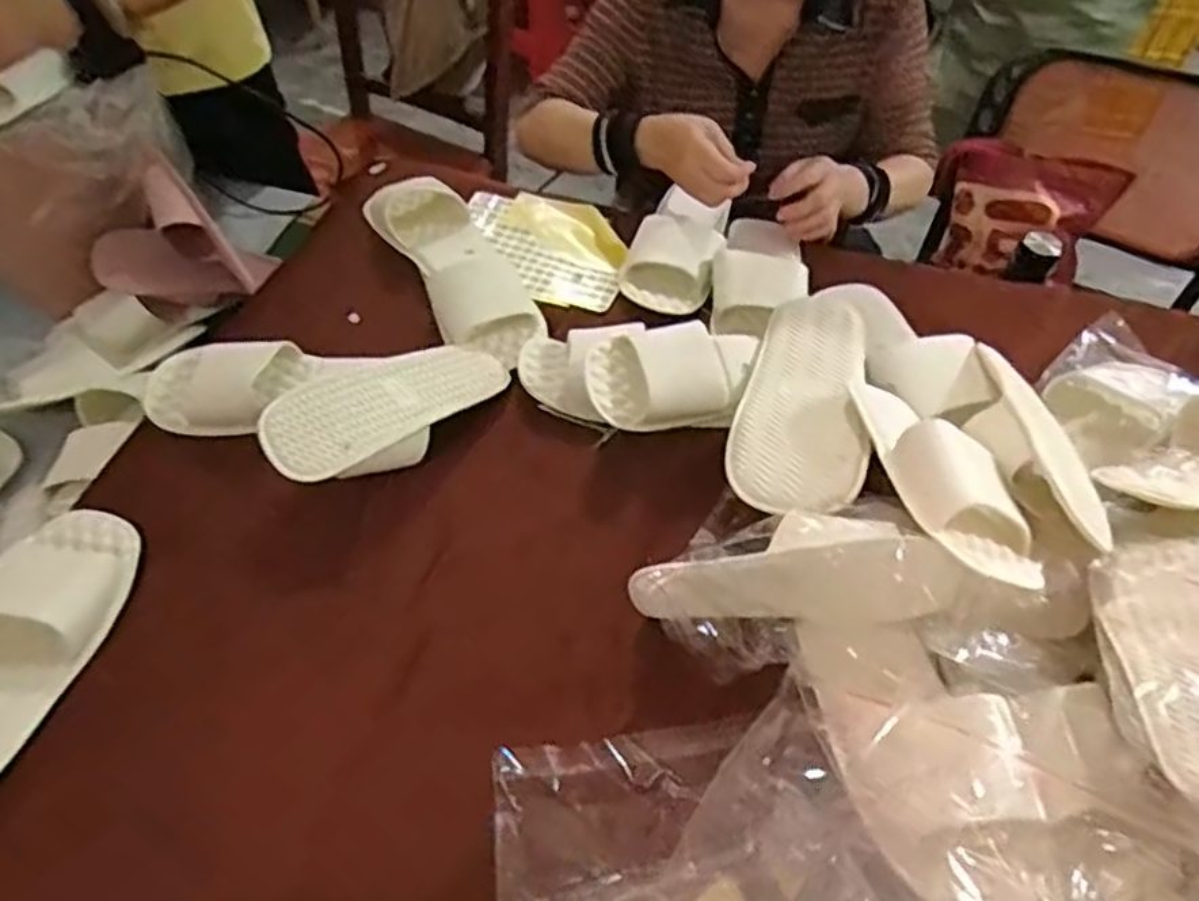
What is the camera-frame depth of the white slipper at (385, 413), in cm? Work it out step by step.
Opposite edges: (272, 465), (486, 352)
Actual size across the line of sight ≈ 21.6 cm
Apparent size = √((486 - 272)² + (465 - 352)²) = 242 px
Focal length ≈ 830 px
Depth = focal length · actual size / apparent size = 830 · 21.6 / 242 = 74.1 cm
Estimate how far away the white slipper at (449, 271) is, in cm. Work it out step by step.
Opposite edges: (396, 182), (514, 369)
Actual size across the line of sight ≈ 23.9 cm
Apparent size = √((514 - 396)² + (369 - 182)²) = 221 px
Depth = focal length · actual size / apparent size = 830 · 23.9 / 221 = 89.8 cm
